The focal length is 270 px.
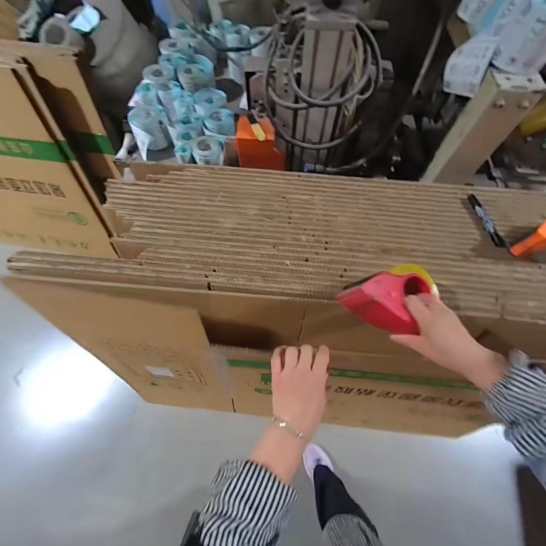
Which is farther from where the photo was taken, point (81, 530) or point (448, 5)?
point (81, 530)

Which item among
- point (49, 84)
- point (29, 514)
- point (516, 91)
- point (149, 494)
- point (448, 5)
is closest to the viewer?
point (516, 91)

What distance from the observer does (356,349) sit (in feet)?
2.287

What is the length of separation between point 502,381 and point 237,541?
14.37 inches

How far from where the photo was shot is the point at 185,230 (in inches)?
22.69

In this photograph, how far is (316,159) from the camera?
691 mm

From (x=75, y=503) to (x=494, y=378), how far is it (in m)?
2.062

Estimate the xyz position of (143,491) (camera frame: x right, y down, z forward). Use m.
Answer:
(-0.772, 1.298, 1.599)

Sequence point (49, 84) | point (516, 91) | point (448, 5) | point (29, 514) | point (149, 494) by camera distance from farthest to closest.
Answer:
point (149, 494) → point (29, 514) → point (49, 84) → point (448, 5) → point (516, 91)

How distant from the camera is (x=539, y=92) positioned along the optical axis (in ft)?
1.456

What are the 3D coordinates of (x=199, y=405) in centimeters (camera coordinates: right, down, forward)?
(-30.0, 53.9, 109.2)

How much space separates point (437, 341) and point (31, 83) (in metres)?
1.339

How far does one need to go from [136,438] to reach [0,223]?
4.749 ft

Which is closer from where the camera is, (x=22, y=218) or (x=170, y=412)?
(x=22, y=218)

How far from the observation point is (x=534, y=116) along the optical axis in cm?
67.1

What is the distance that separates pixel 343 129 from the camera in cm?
60.8

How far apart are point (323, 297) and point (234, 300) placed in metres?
0.181

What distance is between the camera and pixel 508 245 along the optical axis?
55.5 cm

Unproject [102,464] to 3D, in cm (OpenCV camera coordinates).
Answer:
(-99.1, 111.4, 156.1)

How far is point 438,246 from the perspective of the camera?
1.825 feet

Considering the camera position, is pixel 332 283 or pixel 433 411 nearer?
pixel 332 283

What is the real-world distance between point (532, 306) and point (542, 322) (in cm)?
3.9

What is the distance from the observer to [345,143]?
0.736 meters
